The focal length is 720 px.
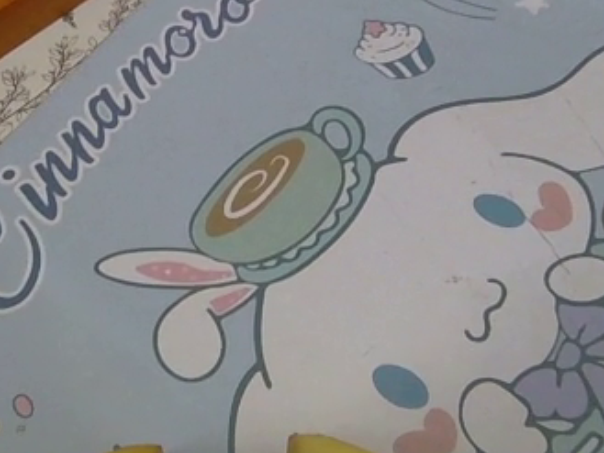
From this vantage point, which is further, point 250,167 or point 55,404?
point 250,167

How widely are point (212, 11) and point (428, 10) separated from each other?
0.043m

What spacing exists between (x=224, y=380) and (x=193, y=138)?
0.150 ft

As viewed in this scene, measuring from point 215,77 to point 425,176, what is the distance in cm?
4.4

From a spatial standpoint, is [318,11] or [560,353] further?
[318,11]

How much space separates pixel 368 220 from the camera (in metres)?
0.117

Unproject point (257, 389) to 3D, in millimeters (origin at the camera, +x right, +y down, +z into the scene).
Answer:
(-6, 23, 102)

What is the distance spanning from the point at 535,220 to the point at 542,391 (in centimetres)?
2.8

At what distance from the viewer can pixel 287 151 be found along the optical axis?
12.5 centimetres

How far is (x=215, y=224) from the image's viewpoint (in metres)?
0.118

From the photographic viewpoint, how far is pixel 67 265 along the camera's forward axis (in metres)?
0.114

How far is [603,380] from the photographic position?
10.4cm

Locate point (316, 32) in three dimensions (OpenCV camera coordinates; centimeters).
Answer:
(0.3, -3.8, 14.0)

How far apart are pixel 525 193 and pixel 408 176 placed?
0.061 feet

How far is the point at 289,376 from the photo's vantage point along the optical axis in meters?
0.103

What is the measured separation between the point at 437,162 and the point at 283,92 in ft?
0.101

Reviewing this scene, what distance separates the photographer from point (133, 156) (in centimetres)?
12.5

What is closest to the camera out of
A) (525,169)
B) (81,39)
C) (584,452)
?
(584,452)

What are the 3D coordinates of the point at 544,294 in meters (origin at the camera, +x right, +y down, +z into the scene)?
(0.035, 0.010, 0.110)

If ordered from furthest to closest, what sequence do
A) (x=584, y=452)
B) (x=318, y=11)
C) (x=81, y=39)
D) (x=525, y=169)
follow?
(x=81, y=39), (x=318, y=11), (x=525, y=169), (x=584, y=452)

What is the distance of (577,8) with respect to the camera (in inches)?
5.51

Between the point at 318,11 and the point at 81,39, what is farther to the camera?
the point at 81,39

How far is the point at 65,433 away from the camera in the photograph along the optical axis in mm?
99
